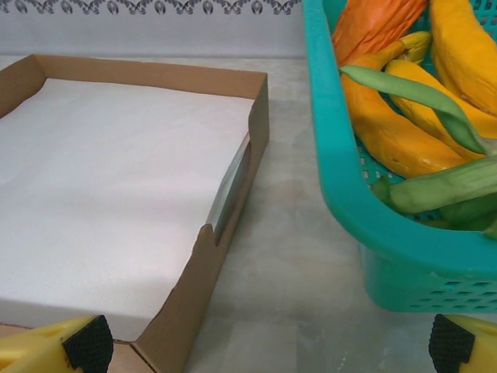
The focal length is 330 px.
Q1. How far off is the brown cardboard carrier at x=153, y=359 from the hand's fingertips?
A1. 6.5cm, roughly.

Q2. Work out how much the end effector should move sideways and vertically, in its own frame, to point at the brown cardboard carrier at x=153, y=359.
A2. Shift 4.7cm left and 3.9cm down.

